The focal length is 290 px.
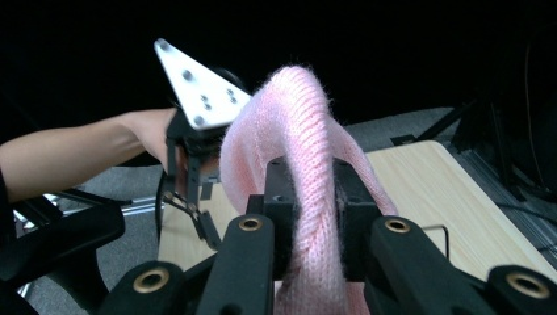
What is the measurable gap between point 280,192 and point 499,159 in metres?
1.567

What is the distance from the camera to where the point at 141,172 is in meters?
1.566

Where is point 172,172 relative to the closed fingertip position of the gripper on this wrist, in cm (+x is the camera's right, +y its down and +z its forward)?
(-9.9, 0.7, 13.2)

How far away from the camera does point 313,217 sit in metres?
0.078

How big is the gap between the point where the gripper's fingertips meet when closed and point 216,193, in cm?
48.8

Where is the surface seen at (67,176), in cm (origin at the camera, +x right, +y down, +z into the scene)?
(-29.9, 2.7, 40.3)

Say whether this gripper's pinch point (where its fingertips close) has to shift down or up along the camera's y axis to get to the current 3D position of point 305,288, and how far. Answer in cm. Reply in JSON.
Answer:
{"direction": "down", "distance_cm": 2.7}

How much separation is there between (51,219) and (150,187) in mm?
436

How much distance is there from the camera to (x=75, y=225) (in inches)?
19.54

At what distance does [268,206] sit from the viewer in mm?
78

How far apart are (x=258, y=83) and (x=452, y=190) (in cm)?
81.0

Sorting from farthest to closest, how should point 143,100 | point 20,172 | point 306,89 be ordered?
point 143,100 > point 20,172 > point 306,89

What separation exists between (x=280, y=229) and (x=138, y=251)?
1.366 metres

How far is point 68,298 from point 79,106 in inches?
30.43

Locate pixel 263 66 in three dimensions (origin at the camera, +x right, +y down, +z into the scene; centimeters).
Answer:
(-5.6, -34.8, 108.9)

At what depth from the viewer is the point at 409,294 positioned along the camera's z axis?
0.052 metres

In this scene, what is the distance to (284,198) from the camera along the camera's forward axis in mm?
80

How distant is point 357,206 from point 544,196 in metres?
1.591

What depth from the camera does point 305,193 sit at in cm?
8.1

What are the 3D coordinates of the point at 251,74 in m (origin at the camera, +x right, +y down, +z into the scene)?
(-0.102, -0.322, 1.103)

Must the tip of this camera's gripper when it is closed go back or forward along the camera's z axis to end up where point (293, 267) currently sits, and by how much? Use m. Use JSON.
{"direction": "back", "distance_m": 0.036}

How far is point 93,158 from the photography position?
1.267 ft

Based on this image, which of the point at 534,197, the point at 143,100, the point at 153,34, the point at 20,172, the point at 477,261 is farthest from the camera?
the point at 534,197

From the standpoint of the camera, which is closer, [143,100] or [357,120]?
[143,100]

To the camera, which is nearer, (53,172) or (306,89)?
(306,89)

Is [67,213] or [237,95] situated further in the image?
[67,213]

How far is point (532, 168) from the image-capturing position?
1.228 metres
